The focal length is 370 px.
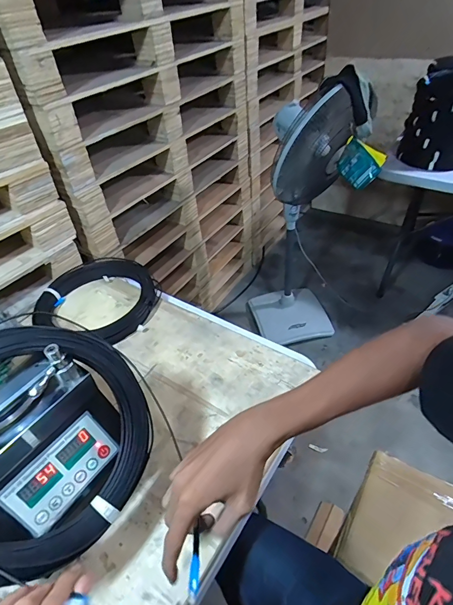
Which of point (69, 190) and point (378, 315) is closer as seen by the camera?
point (69, 190)

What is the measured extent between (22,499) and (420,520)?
2.219ft

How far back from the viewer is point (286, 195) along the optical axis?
4.278ft

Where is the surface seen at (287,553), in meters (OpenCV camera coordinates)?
(0.105, 0.429, 0.625)

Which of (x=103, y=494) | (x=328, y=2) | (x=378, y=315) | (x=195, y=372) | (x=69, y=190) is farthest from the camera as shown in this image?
(x=328, y=2)

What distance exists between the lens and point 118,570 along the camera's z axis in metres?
0.560

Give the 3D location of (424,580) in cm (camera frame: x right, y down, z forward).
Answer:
(13.2, 18.5, 24.3)

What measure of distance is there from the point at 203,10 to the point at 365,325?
145.0 centimetres

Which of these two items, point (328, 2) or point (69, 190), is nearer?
point (69, 190)

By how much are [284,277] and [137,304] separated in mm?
1211

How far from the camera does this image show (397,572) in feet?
0.963

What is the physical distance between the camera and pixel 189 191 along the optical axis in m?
1.473

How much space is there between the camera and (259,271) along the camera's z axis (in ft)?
7.177

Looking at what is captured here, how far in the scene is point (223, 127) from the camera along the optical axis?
155.0cm

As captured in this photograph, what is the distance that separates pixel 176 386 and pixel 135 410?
22.5 centimetres

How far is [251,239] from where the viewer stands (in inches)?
82.09

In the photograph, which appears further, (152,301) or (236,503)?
(152,301)

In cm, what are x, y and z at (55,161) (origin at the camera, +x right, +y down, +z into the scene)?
(-47.8, -39.4, 102.1)

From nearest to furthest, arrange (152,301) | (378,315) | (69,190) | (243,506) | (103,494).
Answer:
(243,506)
(103,494)
(152,301)
(69,190)
(378,315)

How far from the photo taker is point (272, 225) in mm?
2180

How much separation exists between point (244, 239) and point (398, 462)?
1.449 m

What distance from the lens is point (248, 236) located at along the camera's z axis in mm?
2031

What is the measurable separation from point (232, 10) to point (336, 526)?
184.1cm
